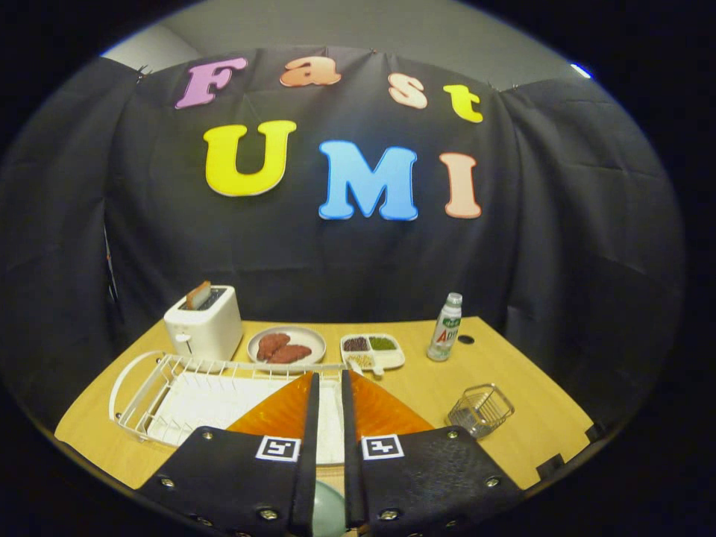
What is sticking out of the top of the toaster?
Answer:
A brown slice that looks like bread is sticking out of the toaster.
Compared with the white toaster at x=204, y=324, is the white bottle at x=445, y=327 farther from the camera? Write 1 for yes and 0 for no.
Answer:
1
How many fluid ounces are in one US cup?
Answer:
8 fluid ounces
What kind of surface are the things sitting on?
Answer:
They are sitting on a light wooden table.
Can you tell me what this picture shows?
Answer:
A gripper with orange fingers reaches over a wooden table holding a toaster, a white rack, dishes of food, a bottle and a wire basket, with colorful letters on a black curtain behind.
